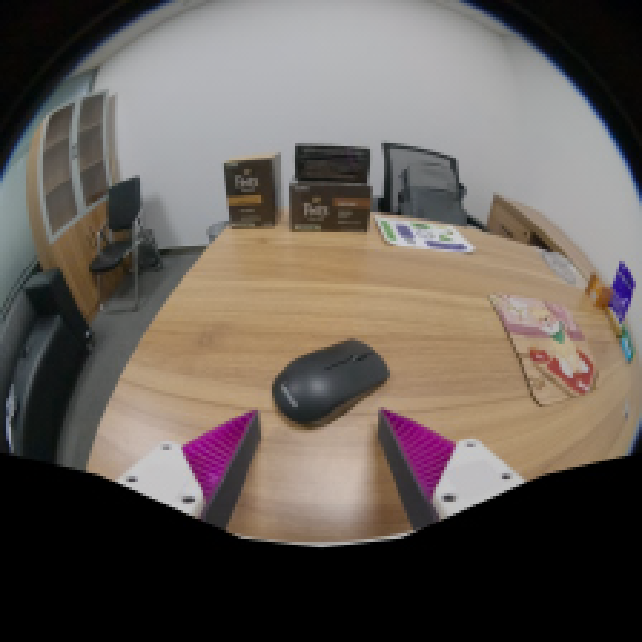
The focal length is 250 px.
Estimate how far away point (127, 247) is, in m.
1.254
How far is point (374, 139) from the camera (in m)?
1.218
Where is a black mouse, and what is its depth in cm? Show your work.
Pixel: (319, 385)
Edge pixels: (308, 353), (349, 408)
Size in the image = sqrt((349 - 308)^2 + (408 - 353)^2) = 69 px
Physical size ≈ 5.9 cm
Distance from the camera = focal length * physical size / size in the image = 250 * 5.9 / 69 = 21.4 cm
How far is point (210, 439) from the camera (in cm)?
11.1
